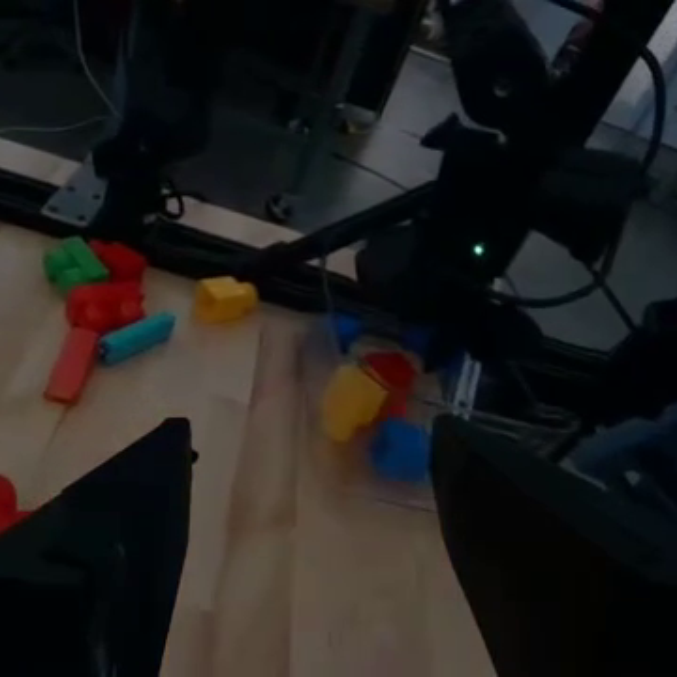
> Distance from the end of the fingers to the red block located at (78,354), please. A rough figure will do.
I'd put it at 41 centimetres.
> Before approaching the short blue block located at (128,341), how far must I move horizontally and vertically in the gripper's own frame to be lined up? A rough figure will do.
Go 12 centimetres left and 12 centimetres down.
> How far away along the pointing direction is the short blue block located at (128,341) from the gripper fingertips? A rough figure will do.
About 38 centimetres, forward only.
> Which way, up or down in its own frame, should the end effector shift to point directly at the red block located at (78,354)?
It's down.
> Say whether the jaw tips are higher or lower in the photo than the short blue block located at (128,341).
The jaw tips are lower in the photo.
